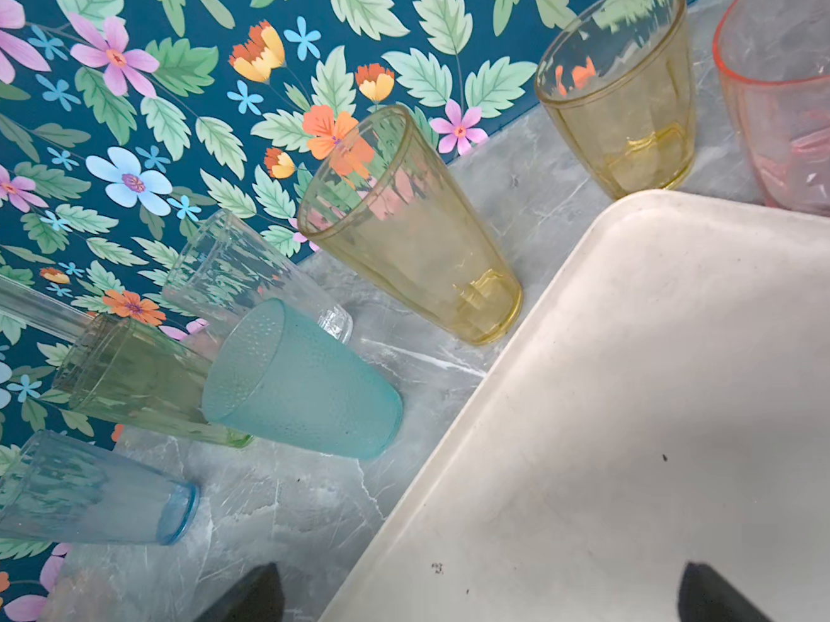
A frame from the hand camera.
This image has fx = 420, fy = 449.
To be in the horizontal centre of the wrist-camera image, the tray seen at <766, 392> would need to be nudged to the left.
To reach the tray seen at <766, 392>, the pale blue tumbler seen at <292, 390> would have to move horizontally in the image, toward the right.
